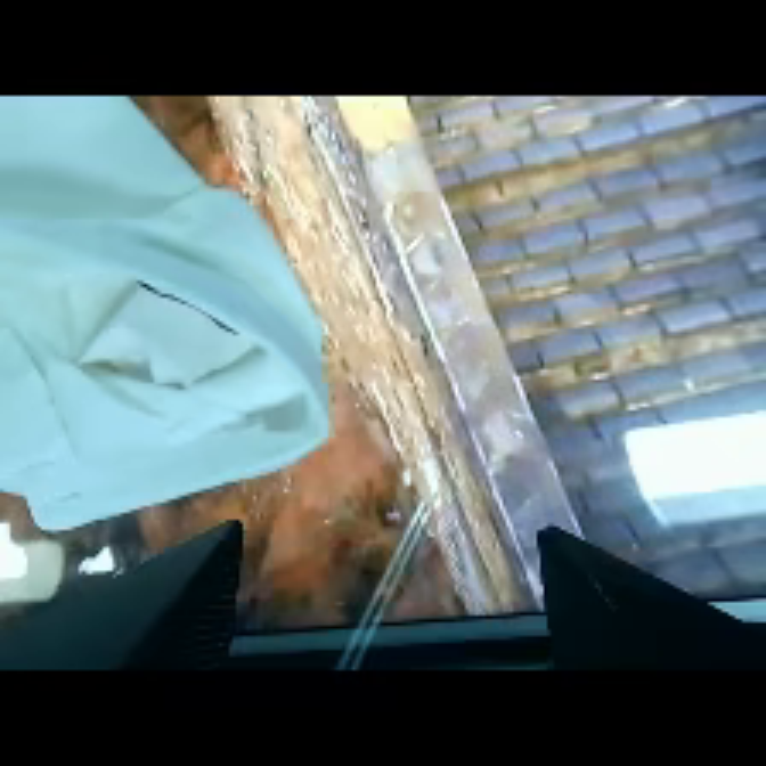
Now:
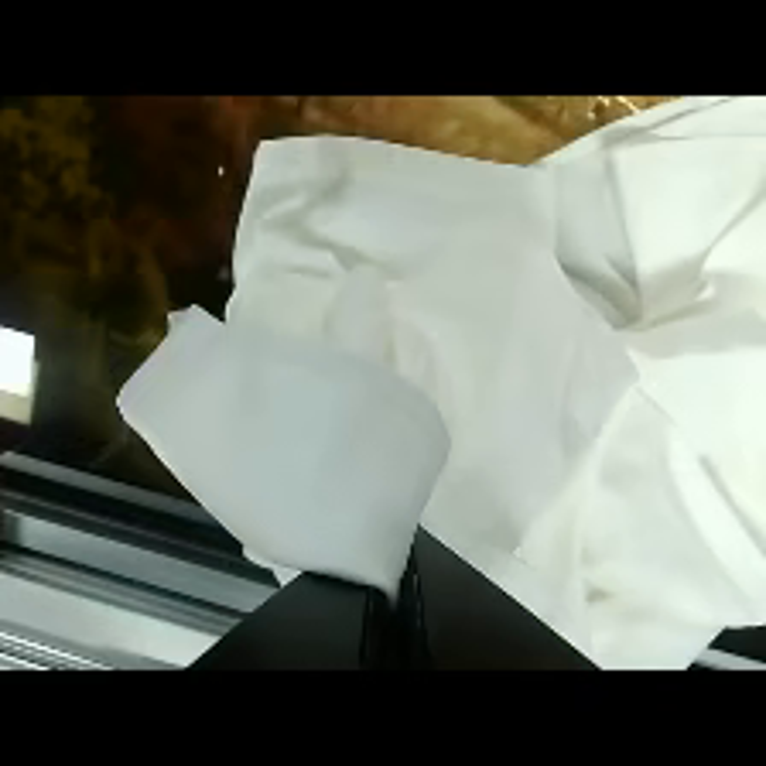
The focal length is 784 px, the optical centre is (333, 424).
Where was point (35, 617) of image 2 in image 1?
out of view
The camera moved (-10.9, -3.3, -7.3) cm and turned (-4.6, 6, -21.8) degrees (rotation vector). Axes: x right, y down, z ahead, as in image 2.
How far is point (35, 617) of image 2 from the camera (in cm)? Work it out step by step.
Match in image 1: out of view, so can't triangulate
Depth ≈ 58.0 cm
